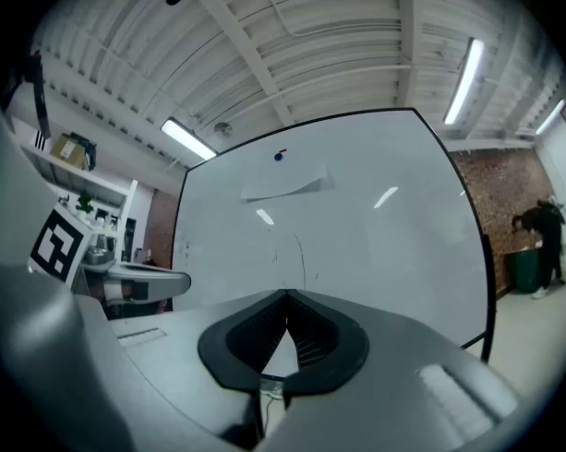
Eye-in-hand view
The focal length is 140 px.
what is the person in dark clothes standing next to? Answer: a dark green bin
How far into the scene is the surface at column 357, row 260, counting from the camera? Answer: 12.2in
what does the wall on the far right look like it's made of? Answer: it looks like it's made of reddish-brown brick.
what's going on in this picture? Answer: it's a wide fisheye view past a gripper toward a big whiteboard in an industrial-looking room, with shelves on the left and a person standing off to the right.
How much distance lies between the surface at column 357, row 260 and the magnet at column 279, row 157, point to point? Answer: 16.4in
What's the depth to the magnet at column 279, row 157? Answer: 18.5in
